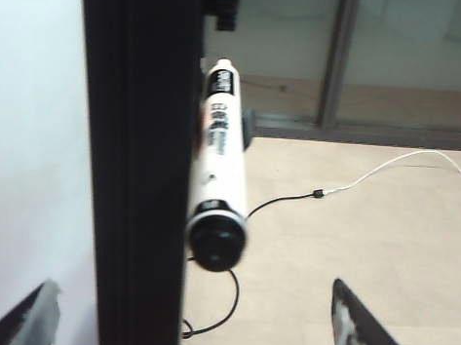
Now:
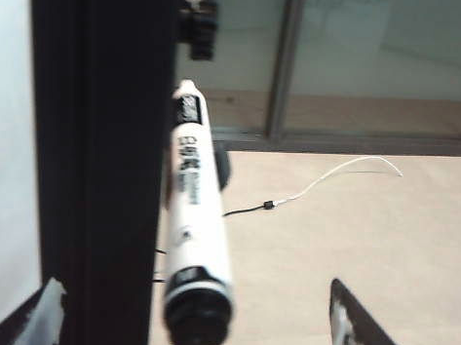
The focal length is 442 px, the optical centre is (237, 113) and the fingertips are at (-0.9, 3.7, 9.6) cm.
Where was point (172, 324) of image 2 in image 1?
[196, 241]
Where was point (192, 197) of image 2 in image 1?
[219, 150]
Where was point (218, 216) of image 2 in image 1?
[241, 167]
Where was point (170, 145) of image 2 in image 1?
[201, 107]
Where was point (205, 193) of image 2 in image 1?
[230, 148]
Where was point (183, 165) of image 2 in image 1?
[213, 125]
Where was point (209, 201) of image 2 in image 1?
[233, 154]
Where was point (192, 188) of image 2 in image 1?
[219, 143]
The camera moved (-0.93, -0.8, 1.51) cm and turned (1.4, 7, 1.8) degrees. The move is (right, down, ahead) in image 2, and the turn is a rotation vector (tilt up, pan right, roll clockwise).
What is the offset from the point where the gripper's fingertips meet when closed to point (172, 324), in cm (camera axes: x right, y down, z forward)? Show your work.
Match in image 1: (196, 241)
Lens distortion: small
Without the rotation = (196, 241) rotated by (-1.4, -7, -1.8) degrees = (144, 257)
Parallax in y = 257 - 324 = -67 px
Pixels from centre = 257 - 113 = 144 px
Depth = (focal length * move down - pixels from centre * move ahead) / parallax = (442 * (-0.8) - 144 * 1.51) / (-67) = (-353.6 - 217.44) / (-67) = -571.04 / (-67) = 8.5 cm
Right of the camera = (x - centre x) * depth / focal length = (172 - 237) * 8.5 / 442 = -1.2 cm
Down from the camera = (y - centre y) * depth / focal length = (324 - 113) * 8.5 / 442 = 4.1 cm
From the fingertips = (right, down, depth) - fingertips = (-1.2, 4.1, 8.5) - (-0.9, 3.7, 9.6) = (-0.3, 0.4, -1.1) cm
Between the fingers? yes
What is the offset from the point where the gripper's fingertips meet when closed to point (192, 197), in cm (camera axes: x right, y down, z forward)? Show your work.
Match in image 1: (219, 150)
Lens distortion: small
Without the rotation = (219, 150) rotated by (-1.4, -7, -1.8) degrees = (166, 163)
Parallax in y = 163 - 197 = -34 px
Pixels from centre = 163 - 113 = 50 px
Depth = (focal length * move down - pixels from centre * move ahead) / parallax = (442 * (-0.8) - 50 * 1.51) / (-34) = (-353.6 - 75.5) / (-34) = -429.1 / (-34) = 12.6 cm
Right of the camera = (x - centre x) * depth / focal length = (192 - 237) * 12.6 / 442 = -1.3 cm
Down from the camera = (y - centre y) * depth / focal length = (197 - 113) * 12.6 / 442 = 2.4 cm
From the fingertips = (right, down, depth) - fingertips = (-1.3, 2.4, 12.6) - (-0.9, 3.7, 9.6) = (-0.4, -1.3, 3.0) cm
Between the fingers? no
